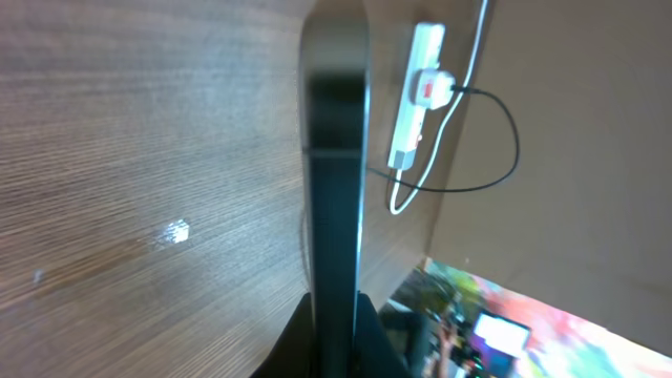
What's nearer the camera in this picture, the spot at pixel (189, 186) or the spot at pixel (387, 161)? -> the spot at pixel (189, 186)
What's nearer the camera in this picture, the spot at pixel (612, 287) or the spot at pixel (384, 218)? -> the spot at pixel (384, 218)
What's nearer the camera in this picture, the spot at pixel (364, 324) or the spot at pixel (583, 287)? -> the spot at pixel (364, 324)
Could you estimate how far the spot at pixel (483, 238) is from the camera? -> 893 mm
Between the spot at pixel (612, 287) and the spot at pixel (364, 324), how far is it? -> 940 mm
